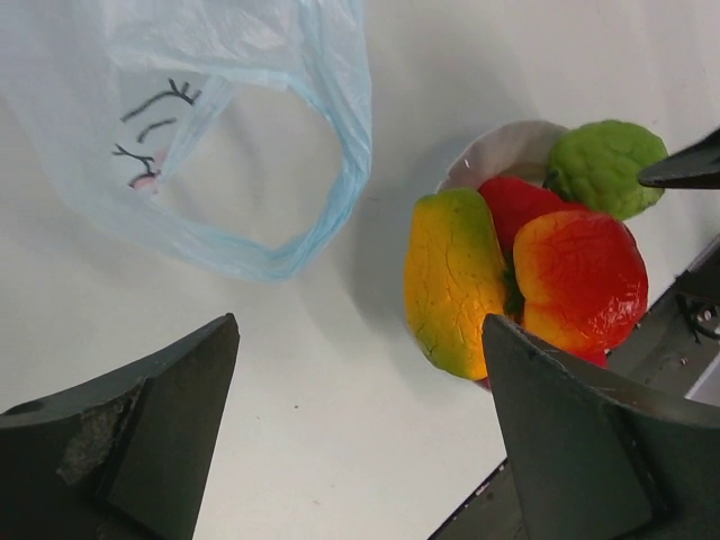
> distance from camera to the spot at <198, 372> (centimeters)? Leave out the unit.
11.5
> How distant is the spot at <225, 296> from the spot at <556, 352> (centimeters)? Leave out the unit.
21.0
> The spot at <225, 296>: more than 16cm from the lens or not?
yep
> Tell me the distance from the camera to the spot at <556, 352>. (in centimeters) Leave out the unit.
11.1
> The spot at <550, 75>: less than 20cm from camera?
nope
